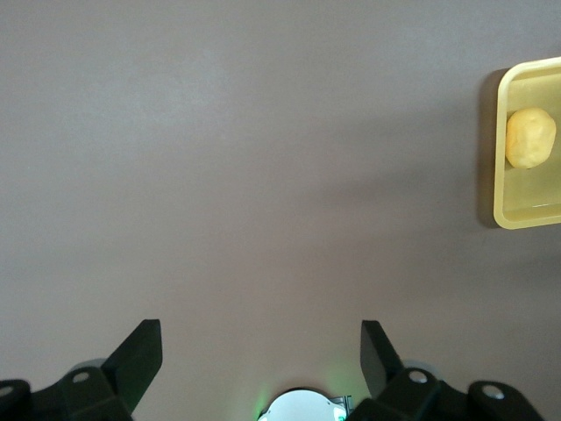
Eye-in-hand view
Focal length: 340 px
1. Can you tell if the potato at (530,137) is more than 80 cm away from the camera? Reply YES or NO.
NO
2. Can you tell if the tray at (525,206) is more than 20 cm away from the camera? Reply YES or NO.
YES
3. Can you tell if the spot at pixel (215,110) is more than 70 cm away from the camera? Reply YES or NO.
NO
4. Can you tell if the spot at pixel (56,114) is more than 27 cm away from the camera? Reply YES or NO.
YES
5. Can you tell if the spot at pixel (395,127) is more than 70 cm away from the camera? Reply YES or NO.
NO
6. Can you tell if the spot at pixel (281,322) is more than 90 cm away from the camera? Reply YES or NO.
NO
